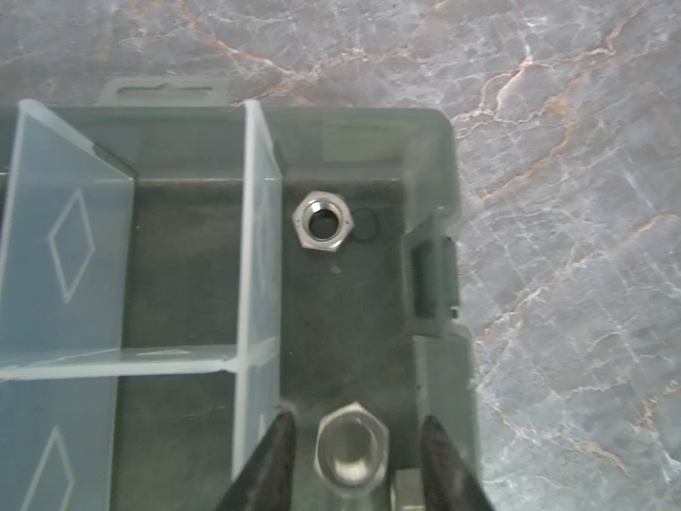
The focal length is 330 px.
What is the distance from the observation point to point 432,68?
6.36 inches

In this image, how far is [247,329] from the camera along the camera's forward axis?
0.086 metres

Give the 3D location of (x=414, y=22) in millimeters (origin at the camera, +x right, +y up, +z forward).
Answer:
(38, 113, 165)

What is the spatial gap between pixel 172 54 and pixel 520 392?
8.54 inches

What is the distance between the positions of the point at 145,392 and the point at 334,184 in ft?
0.362

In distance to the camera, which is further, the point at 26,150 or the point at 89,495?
the point at 89,495

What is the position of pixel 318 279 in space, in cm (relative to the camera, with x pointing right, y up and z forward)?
(-0.9, -0.9, 14.4)

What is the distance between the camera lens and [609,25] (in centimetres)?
16.9

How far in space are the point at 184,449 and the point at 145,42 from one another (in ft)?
0.565

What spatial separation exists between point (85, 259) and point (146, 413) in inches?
2.40

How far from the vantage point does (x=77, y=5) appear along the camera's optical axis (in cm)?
16.0

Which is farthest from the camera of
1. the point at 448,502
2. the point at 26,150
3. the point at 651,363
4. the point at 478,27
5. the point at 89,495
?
the point at 478,27

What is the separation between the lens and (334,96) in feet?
0.517

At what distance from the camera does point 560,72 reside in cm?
16.4

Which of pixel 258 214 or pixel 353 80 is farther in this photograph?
pixel 353 80

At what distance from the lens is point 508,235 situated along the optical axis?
15.1 centimetres

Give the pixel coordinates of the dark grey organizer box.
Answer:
[431, 155]

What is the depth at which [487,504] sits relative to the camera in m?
0.063
